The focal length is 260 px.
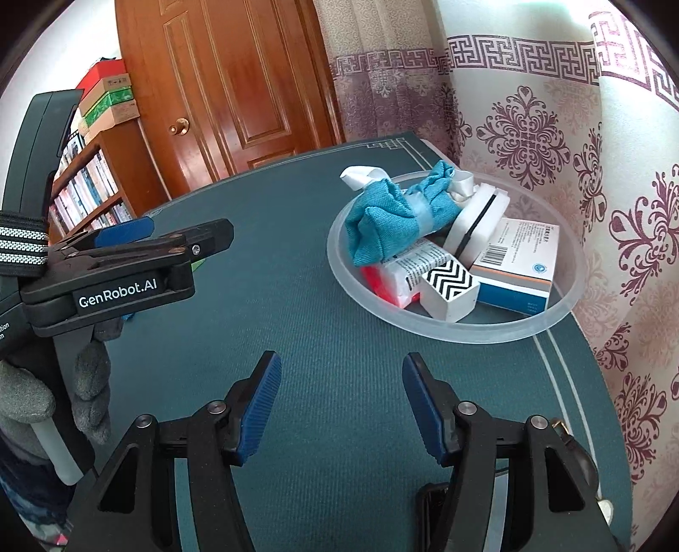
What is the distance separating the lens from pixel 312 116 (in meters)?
0.777

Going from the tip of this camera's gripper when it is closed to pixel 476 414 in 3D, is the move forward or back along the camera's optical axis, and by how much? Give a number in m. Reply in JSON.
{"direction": "back", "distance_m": 0.060}

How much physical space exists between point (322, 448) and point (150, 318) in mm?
259

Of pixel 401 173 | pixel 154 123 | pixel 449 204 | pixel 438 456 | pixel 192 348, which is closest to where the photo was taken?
pixel 438 456

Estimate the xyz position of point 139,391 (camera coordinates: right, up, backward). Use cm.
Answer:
(-19.4, -10.1, -18.1)

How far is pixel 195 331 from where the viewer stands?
223 millimetres

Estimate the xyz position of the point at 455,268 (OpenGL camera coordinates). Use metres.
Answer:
(0.078, 0.013, -0.166)

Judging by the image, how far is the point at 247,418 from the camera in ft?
0.236

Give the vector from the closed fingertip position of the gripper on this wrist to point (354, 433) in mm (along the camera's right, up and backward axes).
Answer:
(7, -49, -6)

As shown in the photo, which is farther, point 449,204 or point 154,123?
point 154,123

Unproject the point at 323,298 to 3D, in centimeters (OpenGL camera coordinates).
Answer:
(-1.4, -0.9, -21.9)

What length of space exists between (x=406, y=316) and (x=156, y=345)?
9.77 inches

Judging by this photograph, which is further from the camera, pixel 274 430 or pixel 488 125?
pixel 488 125

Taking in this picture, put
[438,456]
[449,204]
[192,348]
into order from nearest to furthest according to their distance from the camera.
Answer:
[438,456] < [449,204] < [192,348]

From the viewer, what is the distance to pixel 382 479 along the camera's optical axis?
11.2cm

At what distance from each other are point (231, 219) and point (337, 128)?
65.3 cm

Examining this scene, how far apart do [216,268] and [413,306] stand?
23.2 cm

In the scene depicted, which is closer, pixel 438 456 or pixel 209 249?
pixel 438 456

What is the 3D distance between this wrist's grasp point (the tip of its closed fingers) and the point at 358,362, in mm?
44

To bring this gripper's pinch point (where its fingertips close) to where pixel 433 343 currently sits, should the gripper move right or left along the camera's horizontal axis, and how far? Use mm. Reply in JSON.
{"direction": "right", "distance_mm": 61}

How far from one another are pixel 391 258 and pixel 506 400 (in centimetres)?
12.9

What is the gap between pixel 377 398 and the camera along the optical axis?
0.148 meters

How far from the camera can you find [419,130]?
494mm

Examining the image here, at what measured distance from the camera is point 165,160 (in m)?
0.812

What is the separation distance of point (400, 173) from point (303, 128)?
0.635 meters

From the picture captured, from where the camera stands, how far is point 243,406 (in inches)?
2.98

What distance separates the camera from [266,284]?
0.814 ft
